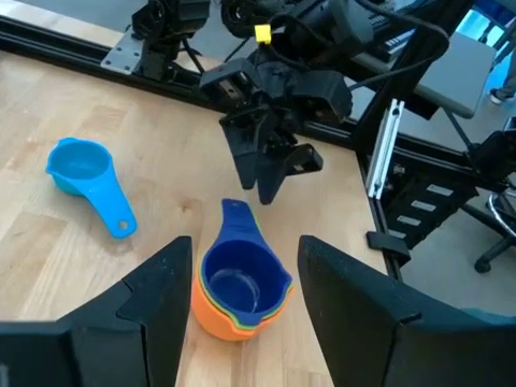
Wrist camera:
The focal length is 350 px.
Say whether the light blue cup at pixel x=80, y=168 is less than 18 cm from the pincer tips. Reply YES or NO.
NO.

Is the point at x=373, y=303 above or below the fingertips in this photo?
Below.

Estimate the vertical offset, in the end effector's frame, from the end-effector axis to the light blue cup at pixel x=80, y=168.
4.9 cm down.

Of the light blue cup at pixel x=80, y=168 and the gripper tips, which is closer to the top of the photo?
The light blue cup at pixel x=80, y=168.

